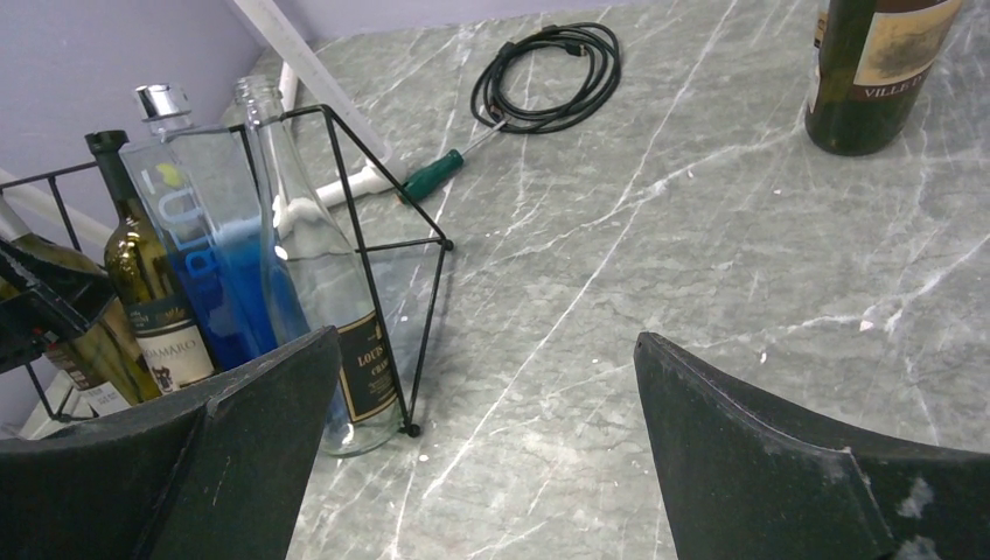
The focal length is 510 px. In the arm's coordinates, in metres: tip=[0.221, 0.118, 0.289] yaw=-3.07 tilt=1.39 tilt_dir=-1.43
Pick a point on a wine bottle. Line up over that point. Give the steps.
Wine bottle: pixel (882, 40)
Where the gripper would land: (632, 474)
Gap right in the picture ≈ 0.210 m
Gap up in the picture ≈ 0.243 m
Picture right, in the arm's axes = (cos(yaw), sin(yaw)) = (cos(-3.07), sin(-3.07)) = (-0.997, -0.072)
Picture up, in the arm's axes = (-sin(yaw), cos(yaw)) = (0.072, -0.997)
Move = gap right × picture right + gap up × picture up = 0.210 × (-0.997, -0.072) + 0.243 × (0.072, -0.997) = (-0.192, -0.257) m
New position = tip + move = (0.221, 0.118) + (-0.192, -0.257) = (0.029, -0.139) m
Distance to move = √((-0.192)² + (-0.257)²) = 0.321 m
Already lined up (within 0.02 m)? 0.321 ≥ 0.02, so no
